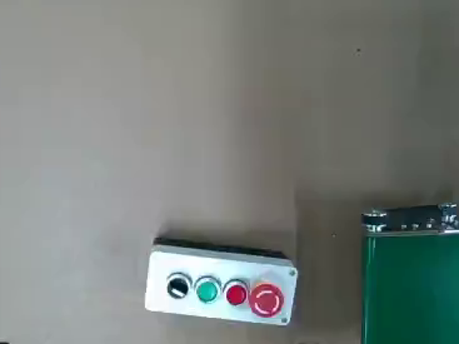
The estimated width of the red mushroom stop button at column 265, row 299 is 38 mm.
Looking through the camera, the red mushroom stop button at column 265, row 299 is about 540 mm away.
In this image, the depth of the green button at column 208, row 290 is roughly 548 mm.
